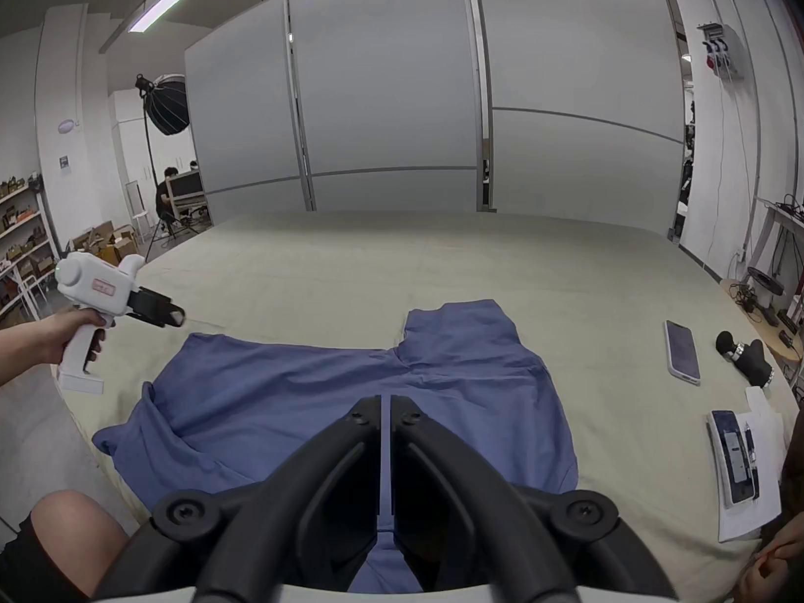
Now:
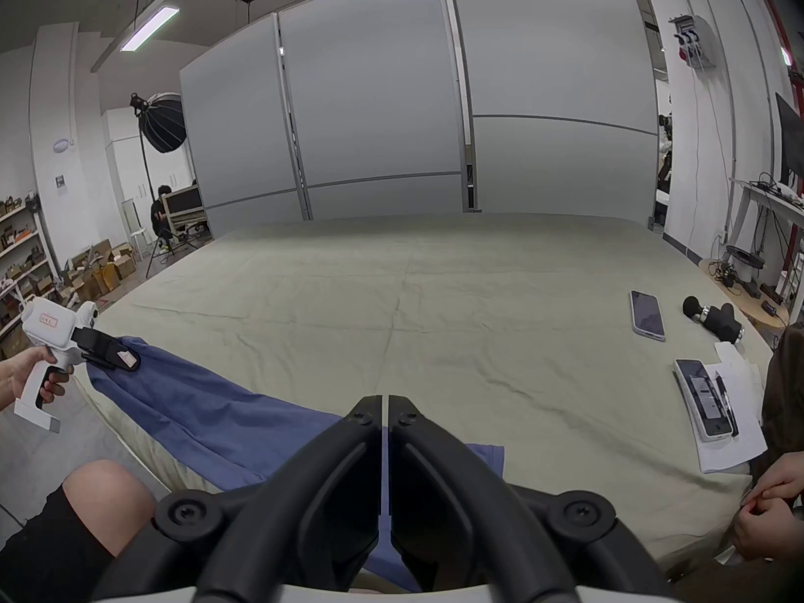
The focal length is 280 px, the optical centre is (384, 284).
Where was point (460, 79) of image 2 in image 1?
[480, 69]
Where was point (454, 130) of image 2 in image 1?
[471, 122]
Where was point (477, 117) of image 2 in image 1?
[497, 109]
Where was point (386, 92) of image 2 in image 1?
[400, 78]
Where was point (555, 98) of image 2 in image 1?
[579, 96]
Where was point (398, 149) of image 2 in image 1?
[410, 139]
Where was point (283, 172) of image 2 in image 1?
[287, 159]
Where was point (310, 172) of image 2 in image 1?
[315, 160]
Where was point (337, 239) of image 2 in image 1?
[339, 235]
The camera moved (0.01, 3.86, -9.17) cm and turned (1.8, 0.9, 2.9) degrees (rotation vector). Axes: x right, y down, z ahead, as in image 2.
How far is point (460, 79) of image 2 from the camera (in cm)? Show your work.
Match in image 1: (480, 69)
Lens distortion: too large to triangulate
Depth ≈ 117.2 cm
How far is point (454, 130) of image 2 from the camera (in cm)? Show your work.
Match in image 1: (471, 122)
Lens distortion: too large to triangulate
Depth ≈ 131.3 cm
